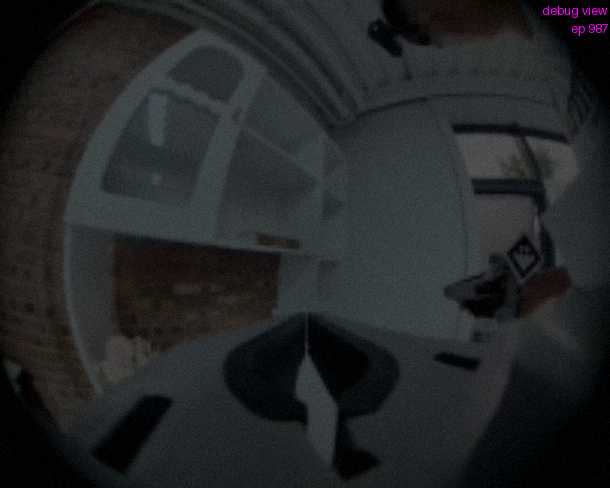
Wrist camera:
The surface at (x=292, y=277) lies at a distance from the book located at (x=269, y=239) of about 10.1 inches.
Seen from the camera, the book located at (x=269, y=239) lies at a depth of 19.5 inches.
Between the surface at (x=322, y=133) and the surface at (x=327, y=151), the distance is 5.4 inches.
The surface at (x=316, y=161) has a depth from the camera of 25.2 inches.
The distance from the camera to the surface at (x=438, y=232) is 29.5 inches.
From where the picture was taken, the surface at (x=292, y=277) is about 26.3 inches away.
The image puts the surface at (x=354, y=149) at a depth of 47.6 inches.
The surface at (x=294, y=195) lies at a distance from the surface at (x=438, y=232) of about 37.5 inches.
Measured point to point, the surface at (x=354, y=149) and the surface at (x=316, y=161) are 34.4 inches apart.
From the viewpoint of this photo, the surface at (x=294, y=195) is 27.1 inches away.
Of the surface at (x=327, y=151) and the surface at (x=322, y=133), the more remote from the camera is the surface at (x=327, y=151).
